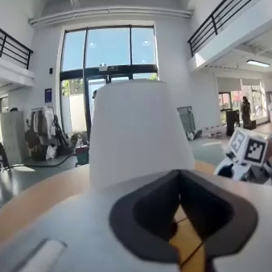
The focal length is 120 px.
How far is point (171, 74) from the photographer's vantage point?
333.3 cm

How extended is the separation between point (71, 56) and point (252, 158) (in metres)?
4.900

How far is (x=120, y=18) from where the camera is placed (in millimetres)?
2924

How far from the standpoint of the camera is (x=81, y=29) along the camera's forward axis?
326.3 cm

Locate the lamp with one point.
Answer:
(137,135)

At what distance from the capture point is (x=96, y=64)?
11.711ft

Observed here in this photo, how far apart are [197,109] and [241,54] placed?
2.160m

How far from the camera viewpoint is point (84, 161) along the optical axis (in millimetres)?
2737

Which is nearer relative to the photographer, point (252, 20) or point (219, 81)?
point (252, 20)

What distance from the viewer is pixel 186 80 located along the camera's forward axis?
3.324m

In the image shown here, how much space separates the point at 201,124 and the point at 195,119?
0.875ft

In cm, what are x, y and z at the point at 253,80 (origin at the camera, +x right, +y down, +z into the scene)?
(473.2, -213.7, 304.0)

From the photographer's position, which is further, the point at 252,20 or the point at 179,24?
the point at 179,24

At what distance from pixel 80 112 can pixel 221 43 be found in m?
4.369

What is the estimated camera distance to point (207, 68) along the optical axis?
3.151 meters

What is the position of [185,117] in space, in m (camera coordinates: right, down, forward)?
(1.536, -0.572, 3.536)

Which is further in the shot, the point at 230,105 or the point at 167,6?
the point at 230,105

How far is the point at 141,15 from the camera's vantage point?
9.357 ft
